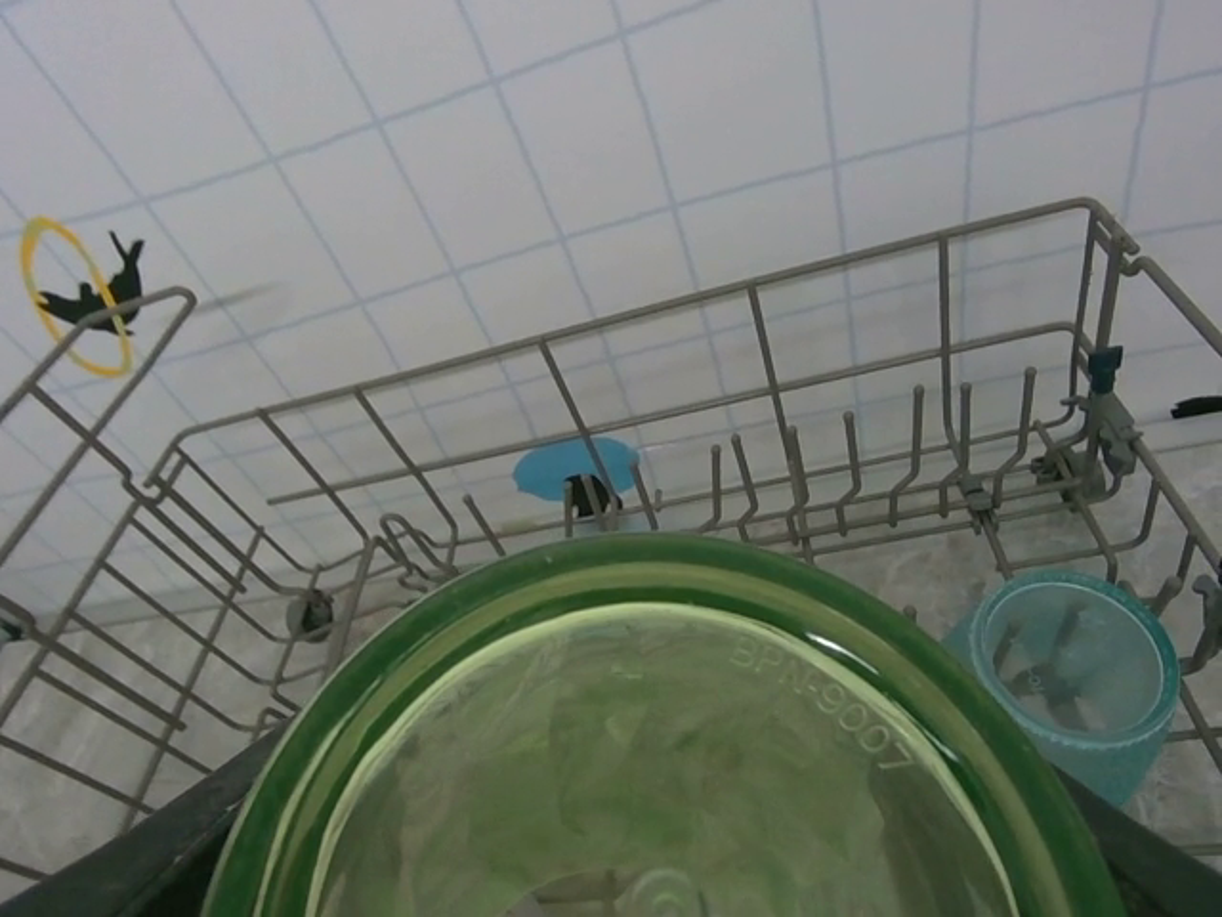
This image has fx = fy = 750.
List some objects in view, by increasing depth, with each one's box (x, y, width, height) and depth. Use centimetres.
- teal plastic cup: [943, 571, 237, 235]; 21.3 cm
- gray dish rack: [0, 199, 1222, 636]; 59.6 cm

